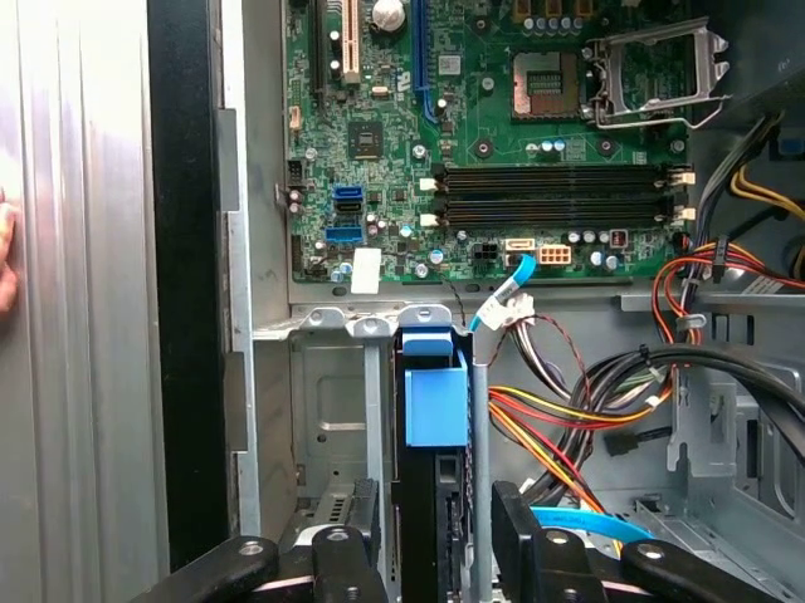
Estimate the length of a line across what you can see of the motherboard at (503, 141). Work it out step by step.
Actual size: about 24.2 cm
Edge pixels: (288, 141), (687, 141)
Size in the image = 687 - 288 = 399 px
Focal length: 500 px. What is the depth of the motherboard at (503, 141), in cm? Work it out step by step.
Distance from the camera = focal length * actual size / size in the image = 500 * 24.2 / 399 = 30.3 cm
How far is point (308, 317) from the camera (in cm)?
16.4
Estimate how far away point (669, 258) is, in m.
0.302
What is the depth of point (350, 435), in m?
0.322
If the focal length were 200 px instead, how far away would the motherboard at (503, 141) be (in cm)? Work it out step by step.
Distance from the camera = focal length * actual size / size in the image = 200 * 24.2 / 399 = 12.1 cm
